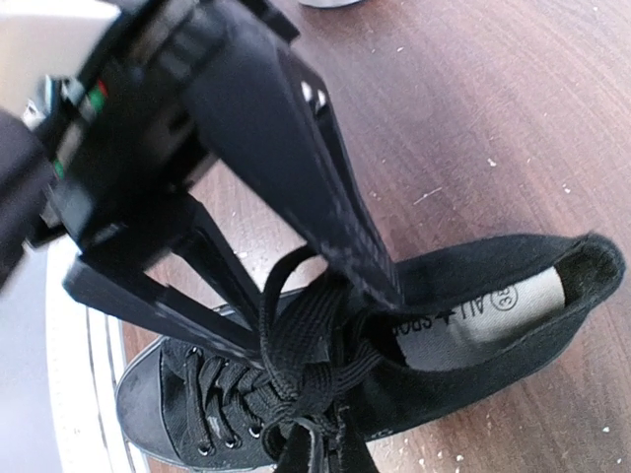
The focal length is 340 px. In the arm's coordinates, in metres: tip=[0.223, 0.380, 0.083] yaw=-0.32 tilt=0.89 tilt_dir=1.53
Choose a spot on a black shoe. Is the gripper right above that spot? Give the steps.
Black shoe: at (358, 371)
Where the gripper would land: (371, 398)
Error right in the image ≈ 0.008 m (measured parallel to the ground, though from here the point appears left of the landing spot)
Error up in the image ≈ 0.013 m
Image right, in the arm's axes = (cos(yaw), sin(yaw)) = (cos(-0.32), sin(-0.32)) = (0.949, -0.315)
Image up, in the arm's axes = (-sin(yaw), cos(yaw)) = (0.315, 0.949)
Move = error right × image right + error up × image up = 0.008 × (0.949, -0.315) + 0.013 × (0.315, 0.949) = (0.012, 0.010) m
New position = tip + move = (0.223, 0.380) + (0.012, 0.010) = (0.235, 0.390) m
Length of the move = √(0.012² + 0.010²) = 0.016 m
Lined up (within 0.02 m)? 0.016 < 0.02, so yes
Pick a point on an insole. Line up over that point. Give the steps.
Insole: at (458, 337)
Where the gripper would land: (371, 398)
Error right in the image ≈ 0.044 m
Error up in the image ≈ 0.025 m
Image right, in the arm's axes = (cos(yaw), sin(yaw)) = (cos(-0.32), sin(-0.32)) = (0.949, -0.315)
Image up, in the arm's axes = (-sin(yaw), cos(yaw)) = (0.315, 0.949)
Move = error right × image right + error up × image up = 0.044 × (0.949, -0.315) + 0.025 × (0.315, 0.949) = (0.050, 0.010) m
New position = tip + move = (0.223, 0.380) + (0.050, 0.010) = (0.273, 0.390) m
Length of the move = √(0.050² + 0.010²) = 0.051 m
Lined up already (within 0.02 m)? 0.051 ≥ 0.02, so no
